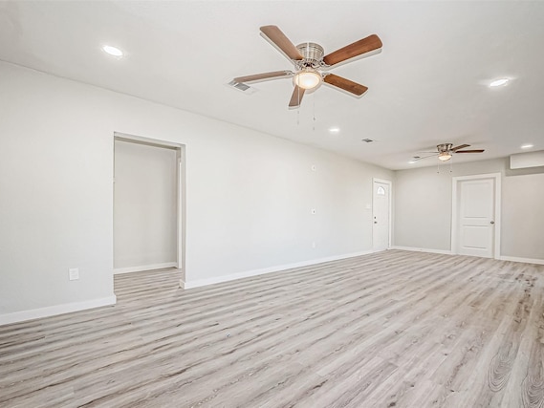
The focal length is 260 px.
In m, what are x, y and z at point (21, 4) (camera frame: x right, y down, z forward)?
(-1.88, -1.50, 2.02)

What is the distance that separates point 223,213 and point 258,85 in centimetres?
219

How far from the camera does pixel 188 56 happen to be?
2.60 metres

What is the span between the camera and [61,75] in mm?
3084

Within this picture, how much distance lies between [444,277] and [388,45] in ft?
14.4

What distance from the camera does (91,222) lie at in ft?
10.8

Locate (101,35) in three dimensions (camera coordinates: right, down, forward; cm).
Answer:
(-149, -148, 233)

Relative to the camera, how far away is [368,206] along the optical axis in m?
7.65

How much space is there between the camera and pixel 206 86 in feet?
10.5

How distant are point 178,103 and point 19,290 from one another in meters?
2.90

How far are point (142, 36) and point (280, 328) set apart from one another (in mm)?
3061

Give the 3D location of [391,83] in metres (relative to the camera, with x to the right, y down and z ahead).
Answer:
(1.40, -1.41, 2.93)

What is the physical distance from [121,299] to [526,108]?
20.6 ft

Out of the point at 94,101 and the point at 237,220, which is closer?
the point at 94,101

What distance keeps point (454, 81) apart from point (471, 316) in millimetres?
2760

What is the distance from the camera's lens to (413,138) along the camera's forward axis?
16.5 ft

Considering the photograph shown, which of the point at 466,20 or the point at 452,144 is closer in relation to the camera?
the point at 466,20

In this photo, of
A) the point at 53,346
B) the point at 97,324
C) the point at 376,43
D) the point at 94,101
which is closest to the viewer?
the point at 376,43

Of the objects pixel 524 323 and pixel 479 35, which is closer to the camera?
pixel 479 35

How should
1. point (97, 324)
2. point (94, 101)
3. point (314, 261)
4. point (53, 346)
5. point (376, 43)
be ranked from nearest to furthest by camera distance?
point (376, 43), point (53, 346), point (97, 324), point (94, 101), point (314, 261)

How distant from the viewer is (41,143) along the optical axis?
9.96 ft

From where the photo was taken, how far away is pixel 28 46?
2.54 m

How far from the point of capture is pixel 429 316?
2.93 meters
